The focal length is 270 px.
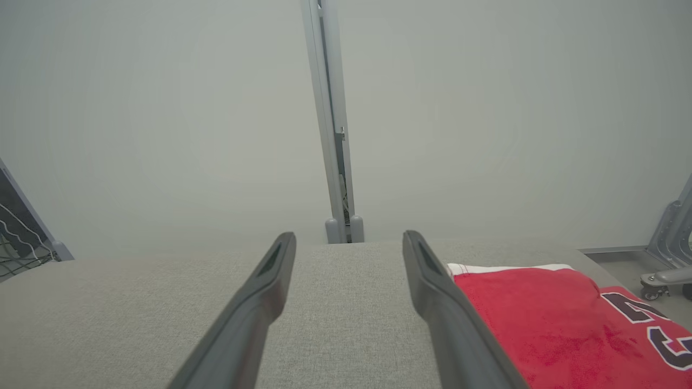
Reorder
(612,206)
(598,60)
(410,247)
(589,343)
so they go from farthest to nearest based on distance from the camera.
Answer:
(612,206) > (598,60) > (589,343) > (410,247)

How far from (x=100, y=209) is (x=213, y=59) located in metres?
0.611

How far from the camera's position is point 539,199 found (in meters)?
0.742

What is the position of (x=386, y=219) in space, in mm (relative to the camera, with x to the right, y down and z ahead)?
(124, 75, 802)

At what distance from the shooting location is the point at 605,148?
2.184 feet

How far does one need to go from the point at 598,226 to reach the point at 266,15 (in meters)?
1.055

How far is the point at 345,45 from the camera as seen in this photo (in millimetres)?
598

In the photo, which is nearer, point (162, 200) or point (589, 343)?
point (589, 343)

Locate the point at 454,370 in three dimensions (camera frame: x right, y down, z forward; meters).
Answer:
(0.026, 0.042, 0.062)

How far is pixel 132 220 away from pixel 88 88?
0.391 meters

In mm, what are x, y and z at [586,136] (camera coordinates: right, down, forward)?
(606, -144, 656)

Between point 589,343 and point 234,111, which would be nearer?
point 589,343

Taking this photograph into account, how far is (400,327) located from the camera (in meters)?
0.292

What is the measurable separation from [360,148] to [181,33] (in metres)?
0.485

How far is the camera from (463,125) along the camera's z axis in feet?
2.174

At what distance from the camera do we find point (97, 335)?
319 mm

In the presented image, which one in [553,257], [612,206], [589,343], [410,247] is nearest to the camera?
[410,247]

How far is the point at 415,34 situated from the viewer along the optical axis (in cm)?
57.8

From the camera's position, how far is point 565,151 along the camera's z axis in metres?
0.676

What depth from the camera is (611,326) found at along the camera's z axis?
0.240 m

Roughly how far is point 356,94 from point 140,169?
63.5 centimetres

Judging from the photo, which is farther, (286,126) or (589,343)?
(286,126)

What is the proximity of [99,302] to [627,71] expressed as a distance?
111.7 centimetres
